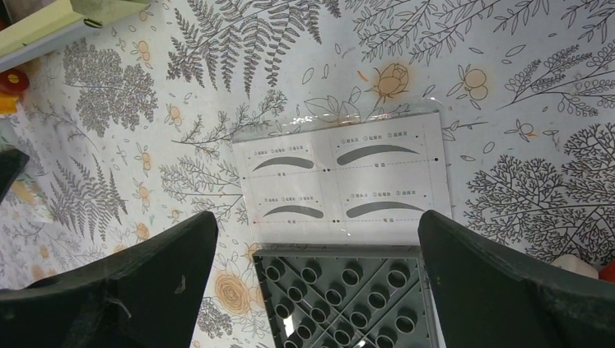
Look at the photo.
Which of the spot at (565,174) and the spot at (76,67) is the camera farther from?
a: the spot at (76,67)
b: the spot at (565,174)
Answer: a
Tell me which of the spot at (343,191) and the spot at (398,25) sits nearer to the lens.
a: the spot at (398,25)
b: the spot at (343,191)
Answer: a
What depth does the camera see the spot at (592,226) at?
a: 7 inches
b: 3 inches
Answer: a
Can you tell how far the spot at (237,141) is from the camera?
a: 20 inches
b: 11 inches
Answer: b
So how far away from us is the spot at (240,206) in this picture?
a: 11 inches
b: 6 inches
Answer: a
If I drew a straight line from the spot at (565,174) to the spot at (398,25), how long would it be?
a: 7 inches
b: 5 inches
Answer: b
